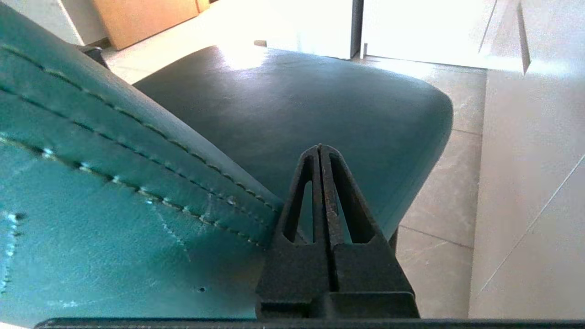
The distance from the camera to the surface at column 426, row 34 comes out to 1.62 m.
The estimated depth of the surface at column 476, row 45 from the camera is 1.53 m.
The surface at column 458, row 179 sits 1.01 m from the camera.
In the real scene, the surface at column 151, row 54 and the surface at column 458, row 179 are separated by 2.25 m, point to point.
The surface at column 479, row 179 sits 0.99 m from the camera.
